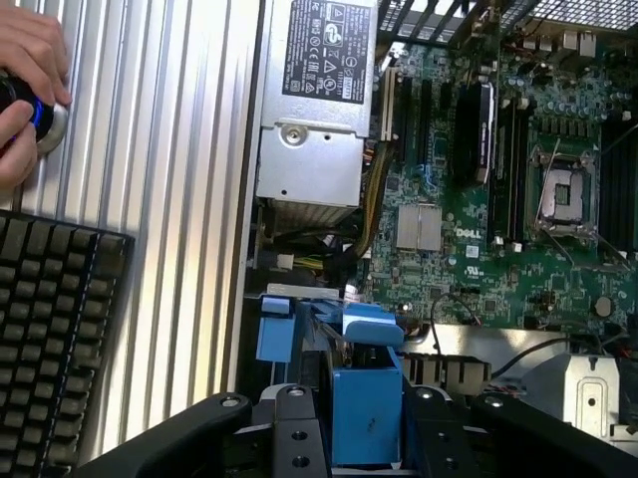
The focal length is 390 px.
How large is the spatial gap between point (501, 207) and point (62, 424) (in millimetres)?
457

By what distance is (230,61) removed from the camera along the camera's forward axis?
409mm

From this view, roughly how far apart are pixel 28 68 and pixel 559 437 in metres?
0.453

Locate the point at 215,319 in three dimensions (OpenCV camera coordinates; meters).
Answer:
(-0.103, 0.076, 0.393)

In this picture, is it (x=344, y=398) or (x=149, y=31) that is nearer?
(x=344, y=398)

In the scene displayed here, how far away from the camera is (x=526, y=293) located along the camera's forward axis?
0.402 meters

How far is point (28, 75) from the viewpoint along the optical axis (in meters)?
0.347

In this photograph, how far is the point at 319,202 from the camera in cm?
23.8

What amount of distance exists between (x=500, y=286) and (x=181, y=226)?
0.330 meters

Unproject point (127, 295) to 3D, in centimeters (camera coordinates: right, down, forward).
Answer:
(-18.8, 5.1, 38.3)

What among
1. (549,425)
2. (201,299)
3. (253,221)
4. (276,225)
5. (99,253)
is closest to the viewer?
(549,425)

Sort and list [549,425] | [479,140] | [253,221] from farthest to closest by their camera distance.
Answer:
[479,140] → [253,221] → [549,425]

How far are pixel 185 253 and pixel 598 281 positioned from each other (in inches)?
16.96

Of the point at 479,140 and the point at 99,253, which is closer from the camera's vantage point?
the point at 479,140

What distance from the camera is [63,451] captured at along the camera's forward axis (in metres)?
0.337

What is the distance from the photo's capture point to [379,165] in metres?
0.311

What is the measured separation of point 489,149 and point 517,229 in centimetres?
10.6

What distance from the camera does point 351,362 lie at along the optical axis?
122 mm

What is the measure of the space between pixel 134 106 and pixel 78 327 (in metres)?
0.222

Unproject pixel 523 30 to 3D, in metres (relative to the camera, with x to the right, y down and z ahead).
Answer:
(0.209, -0.217, 0.394)

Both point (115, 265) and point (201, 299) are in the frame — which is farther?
point (201, 299)

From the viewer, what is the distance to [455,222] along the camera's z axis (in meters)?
0.398

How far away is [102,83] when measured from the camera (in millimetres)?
394
